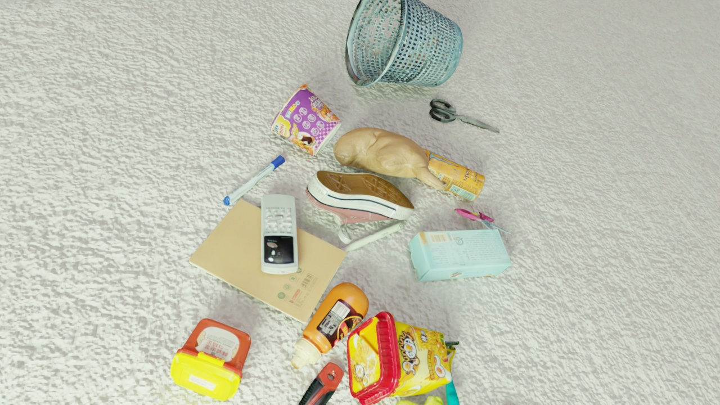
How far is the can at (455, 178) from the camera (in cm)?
102.6
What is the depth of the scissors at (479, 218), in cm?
97.3
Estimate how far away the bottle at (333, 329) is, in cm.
77.5
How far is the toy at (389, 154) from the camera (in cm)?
94.4
